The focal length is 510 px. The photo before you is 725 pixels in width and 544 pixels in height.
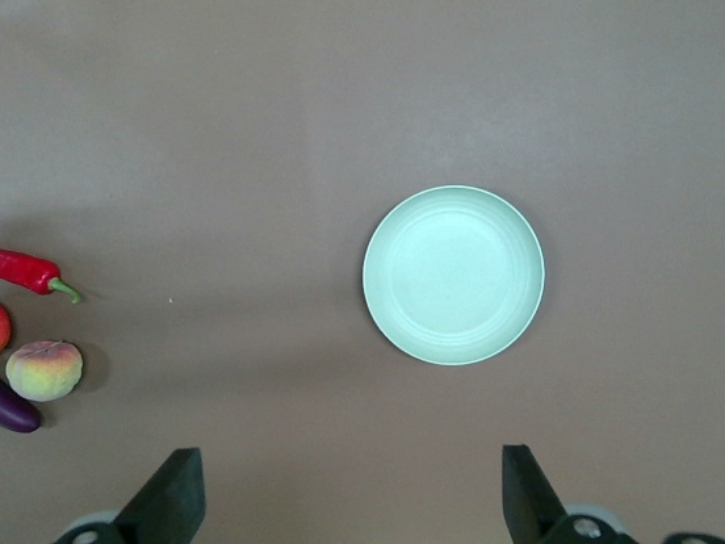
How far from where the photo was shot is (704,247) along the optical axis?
615mm

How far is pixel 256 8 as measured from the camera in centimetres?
61.7

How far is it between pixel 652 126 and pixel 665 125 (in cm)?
1.6

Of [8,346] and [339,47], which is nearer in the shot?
[339,47]

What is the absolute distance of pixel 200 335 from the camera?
675 millimetres

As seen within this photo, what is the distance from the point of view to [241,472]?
695mm

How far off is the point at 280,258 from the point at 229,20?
0.972 ft

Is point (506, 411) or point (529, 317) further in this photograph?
point (506, 411)

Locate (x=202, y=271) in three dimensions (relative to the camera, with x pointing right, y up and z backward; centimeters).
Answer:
(-20.5, 0.1, -66.4)

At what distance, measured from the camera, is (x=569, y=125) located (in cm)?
60.8

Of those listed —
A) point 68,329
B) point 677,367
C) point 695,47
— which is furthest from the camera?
point 68,329

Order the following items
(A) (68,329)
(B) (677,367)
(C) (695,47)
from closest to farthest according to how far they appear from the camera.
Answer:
(C) (695,47)
(B) (677,367)
(A) (68,329)

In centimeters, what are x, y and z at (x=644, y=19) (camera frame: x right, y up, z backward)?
(33.7, 30.3, -58.6)

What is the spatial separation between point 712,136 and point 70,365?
2.777 feet

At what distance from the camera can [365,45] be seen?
0.614 meters

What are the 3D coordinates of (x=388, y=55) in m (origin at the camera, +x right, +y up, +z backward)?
(0.031, 0.263, -0.614)

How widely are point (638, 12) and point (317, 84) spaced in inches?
15.59

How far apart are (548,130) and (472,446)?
1.367 feet

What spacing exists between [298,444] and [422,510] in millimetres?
190

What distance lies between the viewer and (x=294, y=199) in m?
0.644

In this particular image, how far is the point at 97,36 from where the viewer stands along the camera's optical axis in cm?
63.5

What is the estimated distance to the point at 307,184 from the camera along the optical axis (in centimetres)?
64.0

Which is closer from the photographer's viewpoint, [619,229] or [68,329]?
[619,229]
